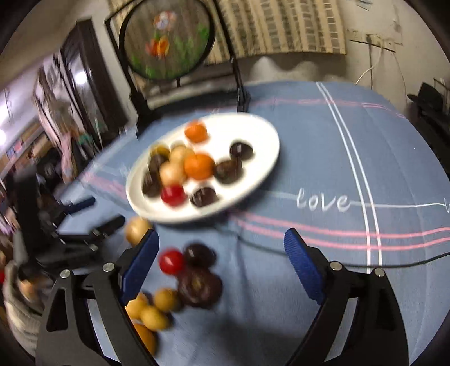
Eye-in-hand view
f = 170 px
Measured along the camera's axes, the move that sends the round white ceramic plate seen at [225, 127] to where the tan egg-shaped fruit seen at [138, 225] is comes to 11.6 cm left, 16.6 cm down and 13.0 cm back.
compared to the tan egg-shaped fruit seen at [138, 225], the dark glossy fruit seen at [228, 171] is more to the right in this shot.
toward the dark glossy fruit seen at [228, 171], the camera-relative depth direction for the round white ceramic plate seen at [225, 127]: closer
